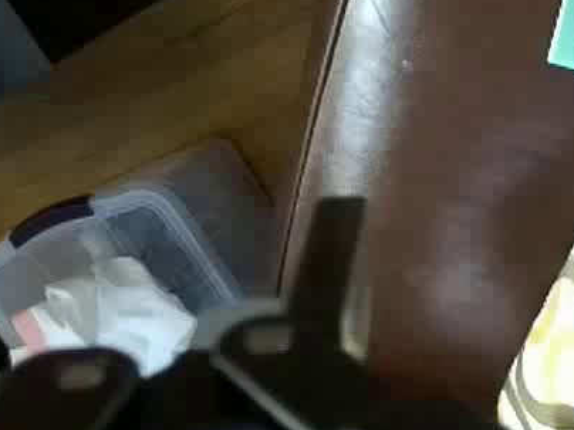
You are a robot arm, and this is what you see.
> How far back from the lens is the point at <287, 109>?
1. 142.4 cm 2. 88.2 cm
1
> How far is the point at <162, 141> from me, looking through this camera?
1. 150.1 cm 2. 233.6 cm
1
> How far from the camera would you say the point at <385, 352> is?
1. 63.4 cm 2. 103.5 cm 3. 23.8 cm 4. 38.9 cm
2
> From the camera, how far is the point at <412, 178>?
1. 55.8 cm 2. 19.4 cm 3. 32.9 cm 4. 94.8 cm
4
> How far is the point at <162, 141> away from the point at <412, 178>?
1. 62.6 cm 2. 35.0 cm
1
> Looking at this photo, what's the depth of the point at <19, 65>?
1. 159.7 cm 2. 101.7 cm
2
